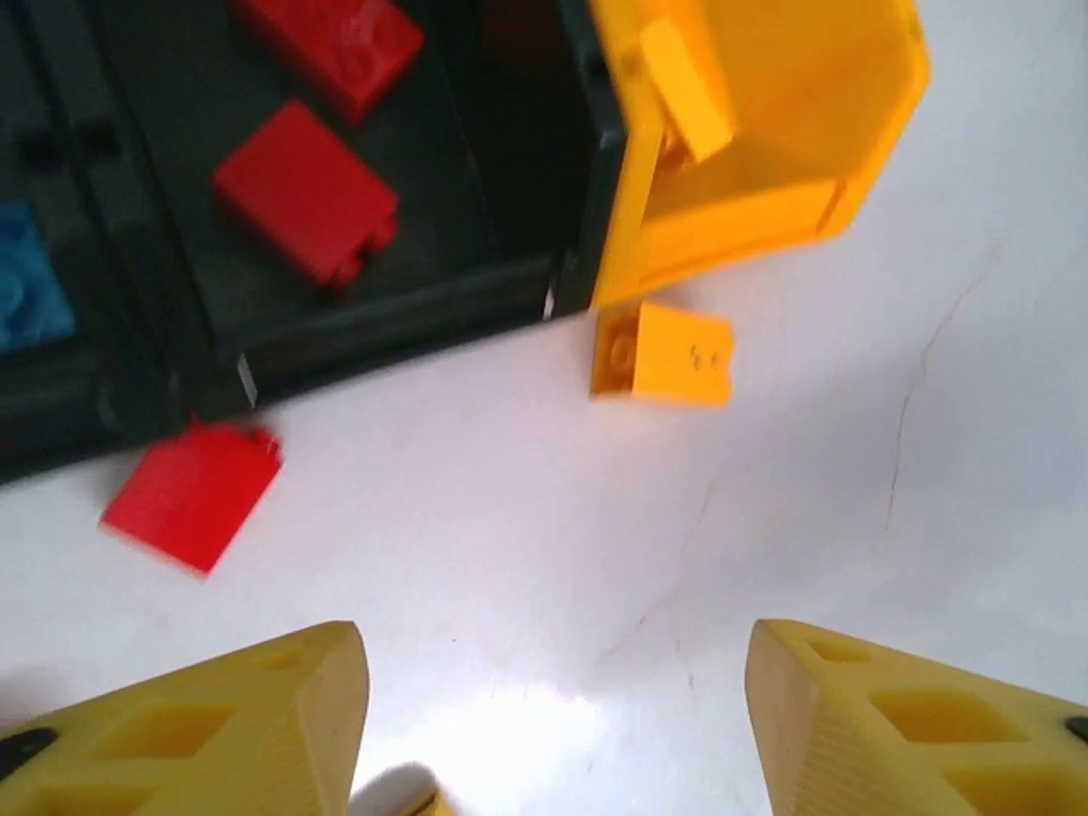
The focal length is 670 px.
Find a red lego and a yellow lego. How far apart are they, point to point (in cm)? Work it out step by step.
Red lego: pixel (293, 179), depth ≈ 17.8 cm
Yellow lego: pixel (658, 352), depth ≈ 22.6 cm
Difference in the image plane ≈ 11.4 cm
Depth difference = 22.6 − 17.8 = 4.8 cm
Total distance = √(difference in the image plane² + depth difference²) = √(11.4² + 4.8²) = 12.4 cm
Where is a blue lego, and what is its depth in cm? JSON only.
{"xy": [36, 313], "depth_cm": 16.6}
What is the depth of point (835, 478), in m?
0.299
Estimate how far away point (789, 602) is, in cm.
28.6
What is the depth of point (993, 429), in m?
0.343
